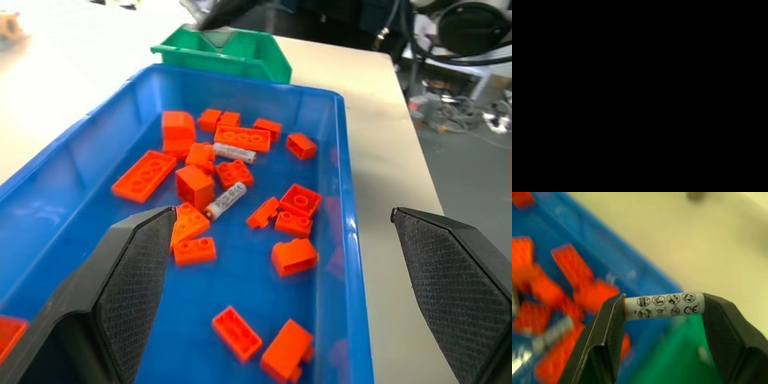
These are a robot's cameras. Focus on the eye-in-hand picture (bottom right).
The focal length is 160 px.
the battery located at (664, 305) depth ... 3.5 inches
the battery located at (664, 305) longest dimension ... 1.7 inches
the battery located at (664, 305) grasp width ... 0.5 inches
